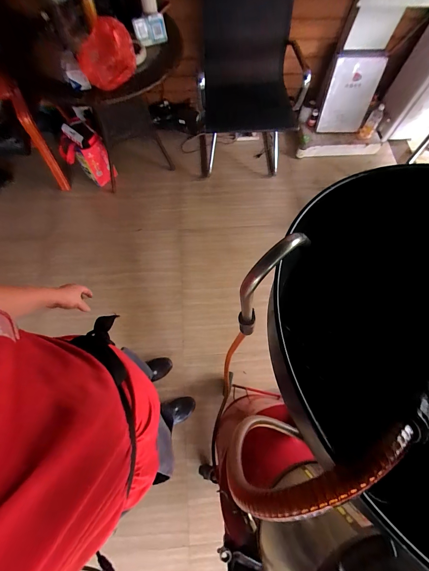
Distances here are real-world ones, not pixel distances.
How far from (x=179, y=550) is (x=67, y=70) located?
2031mm

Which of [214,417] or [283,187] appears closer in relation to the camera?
[214,417]

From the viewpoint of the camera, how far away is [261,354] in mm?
1433

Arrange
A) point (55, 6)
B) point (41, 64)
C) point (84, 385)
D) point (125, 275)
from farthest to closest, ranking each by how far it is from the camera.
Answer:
point (125, 275)
point (41, 64)
point (55, 6)
point (84, 385)

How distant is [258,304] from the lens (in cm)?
153.1

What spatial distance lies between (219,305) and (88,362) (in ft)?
3.773

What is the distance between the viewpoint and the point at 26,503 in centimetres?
18.3

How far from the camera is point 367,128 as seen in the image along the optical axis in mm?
2051

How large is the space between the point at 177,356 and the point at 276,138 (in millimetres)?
1565

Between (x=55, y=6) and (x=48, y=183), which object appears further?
(x=48, y=183)

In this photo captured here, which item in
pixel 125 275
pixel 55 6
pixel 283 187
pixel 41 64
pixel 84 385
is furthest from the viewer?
pixel 283 187

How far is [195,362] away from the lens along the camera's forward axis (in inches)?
56.47

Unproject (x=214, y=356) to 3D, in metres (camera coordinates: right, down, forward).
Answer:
(0.001, 0.388, 1.430)

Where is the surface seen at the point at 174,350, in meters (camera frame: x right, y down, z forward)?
(-0.217, 0.356, 1.450)

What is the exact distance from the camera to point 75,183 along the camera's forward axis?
1.719m

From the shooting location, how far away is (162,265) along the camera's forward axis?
1.630 metres

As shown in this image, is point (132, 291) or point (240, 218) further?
point (240, 218)

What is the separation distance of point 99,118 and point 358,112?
182.5 cm

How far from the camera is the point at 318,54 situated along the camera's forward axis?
1.847 m

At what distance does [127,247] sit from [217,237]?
0.584 m

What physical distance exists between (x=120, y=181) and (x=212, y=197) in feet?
2.069

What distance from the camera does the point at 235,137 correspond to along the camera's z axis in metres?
1.917

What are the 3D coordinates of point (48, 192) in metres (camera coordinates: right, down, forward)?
(-1.078, -0.602, 1.712)
